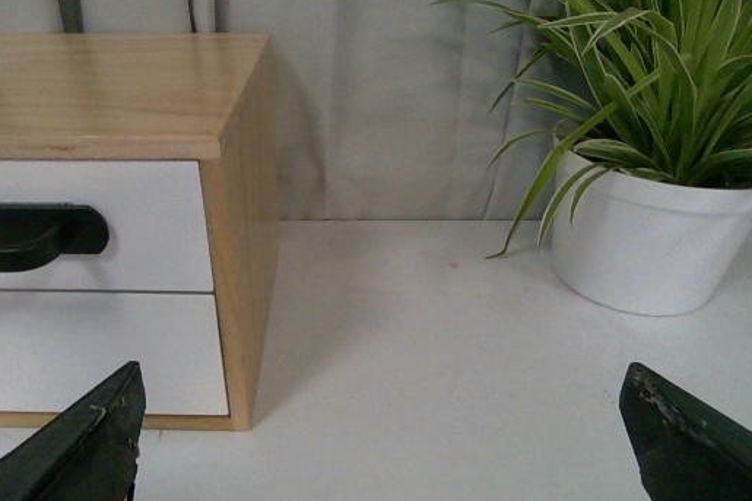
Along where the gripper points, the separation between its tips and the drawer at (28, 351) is 20.0 cm.
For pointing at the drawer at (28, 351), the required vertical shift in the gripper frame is down.
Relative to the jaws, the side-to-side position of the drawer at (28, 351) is 19.1 cm to the left.
